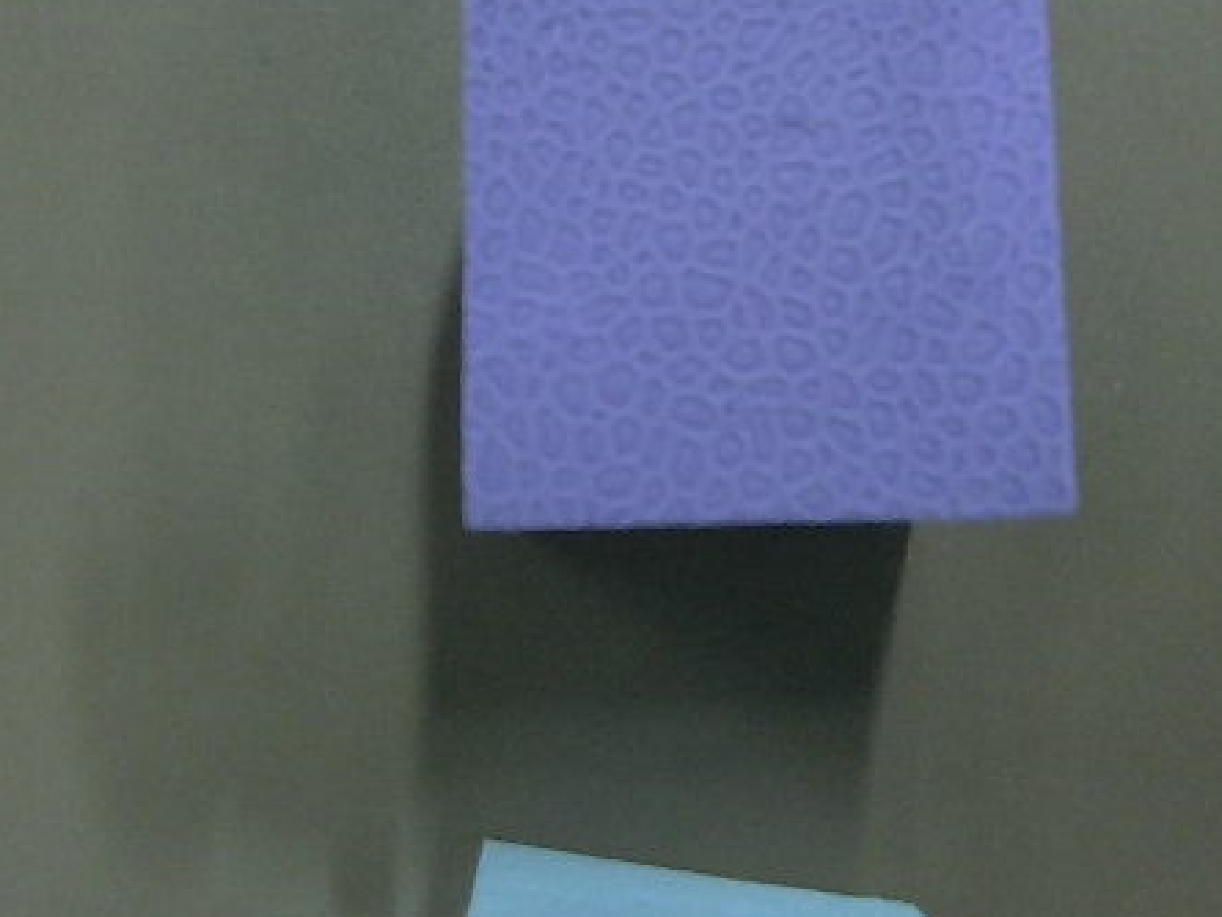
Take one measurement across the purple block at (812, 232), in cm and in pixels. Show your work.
Real span ~ 6.0 cm
Opposite edges: (465, 234), (1059, 231)
Span in the image = sqrt((1059 - 465)**2 + (234 - 231)**2) = 594 px
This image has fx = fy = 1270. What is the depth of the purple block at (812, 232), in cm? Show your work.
Distance from the camera = focal length * real span / span in the image = 1270 * 6.0 / 594 = 12.8 cm
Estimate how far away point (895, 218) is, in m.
0.128
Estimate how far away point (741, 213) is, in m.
0.128
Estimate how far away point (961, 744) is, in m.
0.182
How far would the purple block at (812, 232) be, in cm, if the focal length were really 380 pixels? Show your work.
Distance from the camera = focal length * real span / span in the image = 380 * 6.0 / 594 = 3.8 cm
